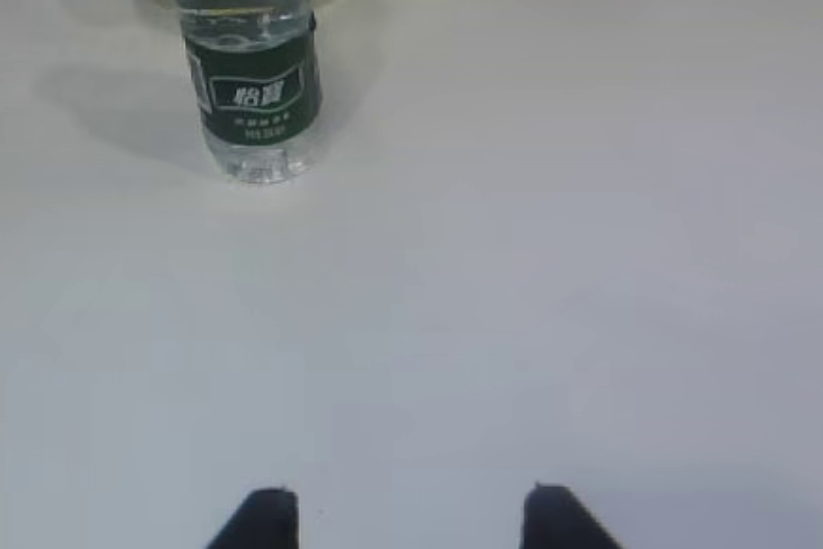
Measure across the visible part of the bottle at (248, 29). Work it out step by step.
Actual size ≈ 5.6 cm
Endpoints: (185, 40), (312, 19)
Size in the image = sqrt((312 - 185)^2 + (40 - 19)^2) = 129 px
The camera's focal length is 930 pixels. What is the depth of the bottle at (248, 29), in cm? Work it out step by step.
Depth = focal length * actual size / size in the image = 930 * 5.6 / 129 = 40.4 cm
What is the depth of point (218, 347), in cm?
40.2
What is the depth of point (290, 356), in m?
0.398
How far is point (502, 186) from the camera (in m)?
0.462
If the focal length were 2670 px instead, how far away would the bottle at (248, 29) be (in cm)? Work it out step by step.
Depth = focal length * actual size / size in the image = 2670 * 5.6 / 129 = 115.9 cm
